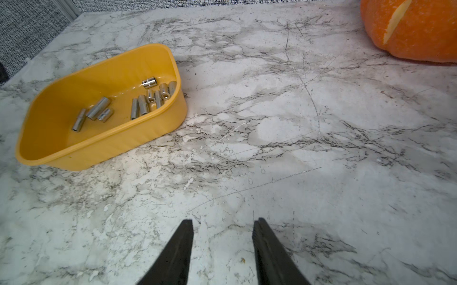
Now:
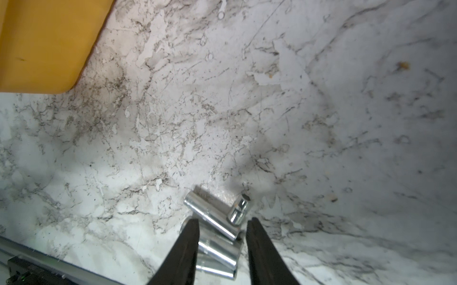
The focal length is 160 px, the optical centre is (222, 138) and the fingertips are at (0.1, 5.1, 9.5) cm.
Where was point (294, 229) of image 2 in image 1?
out of view
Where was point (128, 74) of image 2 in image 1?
[122, 185]
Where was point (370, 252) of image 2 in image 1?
out of view
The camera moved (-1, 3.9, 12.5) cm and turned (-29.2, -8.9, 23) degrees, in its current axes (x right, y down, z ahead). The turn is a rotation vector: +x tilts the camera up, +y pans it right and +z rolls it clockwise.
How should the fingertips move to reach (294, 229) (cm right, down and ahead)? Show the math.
Match in image 1: out of view, so can't triangulate
Depth by eye ≈ 10.9 cm
Right of the camera ≈ 4.9 cm
Down from the camera ≈ 5.8 cm
From the fingertips = (right, down, depth) - fingertips = (4.9, 5.8, 10.9) - (0.1, 5.1, 9.5) = (4.8, 0.7, 1.4) cm
If I closed now, would that point be between the fingertips? maybe
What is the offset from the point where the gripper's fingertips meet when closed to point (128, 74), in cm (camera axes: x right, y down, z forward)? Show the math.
Match in image 1: (122, 185)
Lens distortion: small, but non-square pixels can throw off triangulation
Depth by eye ≈ 15.4 cm
Right of the camera ≈ -9.1 cm
Down from the camera ≈ -5.7 cm
From the fingertips = (right, down, depth) - fingertips = (-9.1, -5.7, 15.4) - (0.1, 5.1, 9.5) = (-9.2, -10.8, 5.9) cm
If I closed now, would that point be between the fingertips? no
